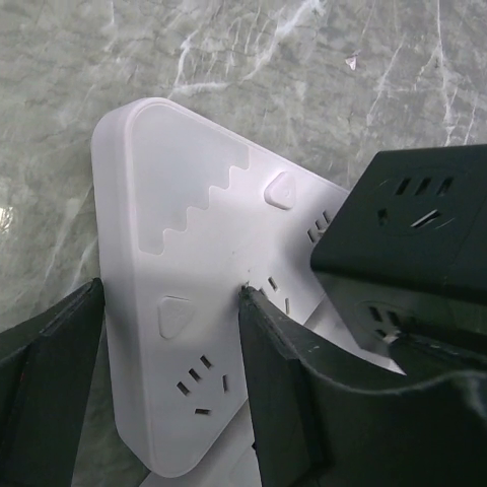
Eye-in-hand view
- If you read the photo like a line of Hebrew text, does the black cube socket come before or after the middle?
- Before
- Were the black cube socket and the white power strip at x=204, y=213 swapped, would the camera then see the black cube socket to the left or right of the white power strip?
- Left
